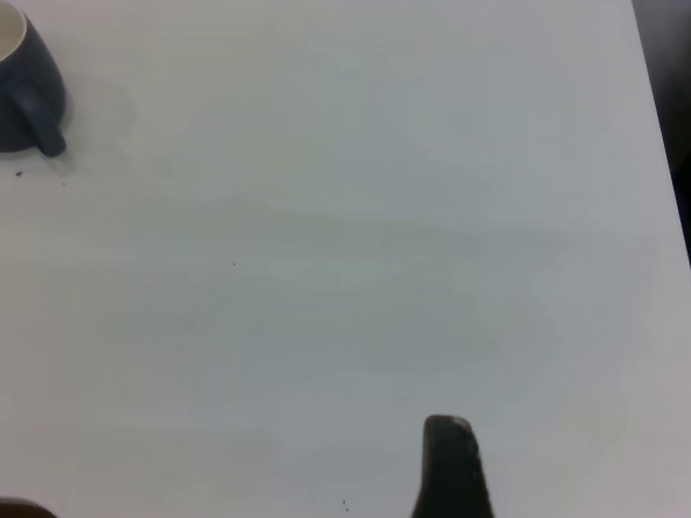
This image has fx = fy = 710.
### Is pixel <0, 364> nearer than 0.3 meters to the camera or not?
No.

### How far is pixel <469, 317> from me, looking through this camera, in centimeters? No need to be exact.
51 centimeters.

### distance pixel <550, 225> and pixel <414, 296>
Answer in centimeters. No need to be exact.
12 centimeters.

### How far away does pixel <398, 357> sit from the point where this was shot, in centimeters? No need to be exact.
49 centimeters.

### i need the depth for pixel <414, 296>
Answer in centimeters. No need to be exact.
51 centimeters.

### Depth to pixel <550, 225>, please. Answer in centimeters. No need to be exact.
55 centimeters.

